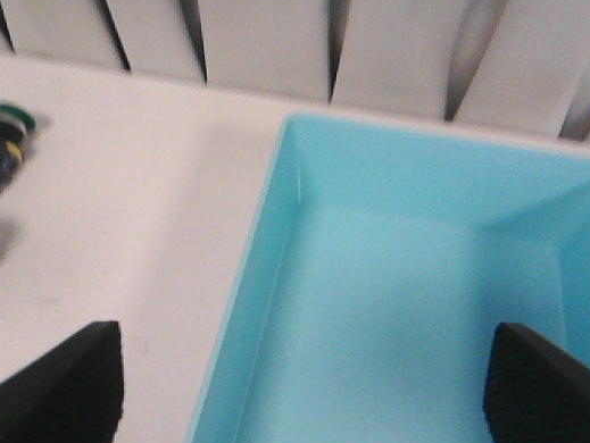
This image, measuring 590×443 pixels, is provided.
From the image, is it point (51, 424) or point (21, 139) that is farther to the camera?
point (21, 139)

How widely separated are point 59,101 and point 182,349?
0.285 meters

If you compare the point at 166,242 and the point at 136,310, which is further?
the point at 166,242

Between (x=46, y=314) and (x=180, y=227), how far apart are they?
4.66 inches

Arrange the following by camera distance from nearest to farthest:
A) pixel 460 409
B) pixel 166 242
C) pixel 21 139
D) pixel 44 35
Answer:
1. pixel 460 409
2. pixel 166 242
3. pixel 21 139
4. pixel 44 35

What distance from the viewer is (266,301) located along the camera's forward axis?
0.412m

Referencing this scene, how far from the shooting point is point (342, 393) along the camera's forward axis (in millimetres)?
384

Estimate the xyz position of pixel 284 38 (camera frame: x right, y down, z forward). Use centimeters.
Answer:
(-0.9, -15.6, 47.9)

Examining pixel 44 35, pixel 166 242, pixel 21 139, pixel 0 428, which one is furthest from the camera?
pixel 44 35

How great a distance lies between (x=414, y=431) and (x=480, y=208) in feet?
0.574

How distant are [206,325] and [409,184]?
0.187m

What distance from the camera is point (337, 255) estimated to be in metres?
0.444

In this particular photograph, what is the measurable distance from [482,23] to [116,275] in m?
0.353

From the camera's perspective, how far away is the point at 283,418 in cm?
37.4

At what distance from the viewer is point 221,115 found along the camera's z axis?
53.6 cm

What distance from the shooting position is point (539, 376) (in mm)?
94

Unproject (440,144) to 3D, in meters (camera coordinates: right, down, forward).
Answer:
(0.101, -0.053, 0.387)

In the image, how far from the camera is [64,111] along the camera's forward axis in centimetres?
53.5

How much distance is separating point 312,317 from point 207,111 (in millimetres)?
236

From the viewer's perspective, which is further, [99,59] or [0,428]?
[99,59]

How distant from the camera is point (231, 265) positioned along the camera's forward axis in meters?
0.446

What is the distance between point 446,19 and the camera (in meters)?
0.442

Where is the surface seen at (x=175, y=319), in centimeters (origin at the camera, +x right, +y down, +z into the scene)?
(-8.9, 7.4, 42.0)
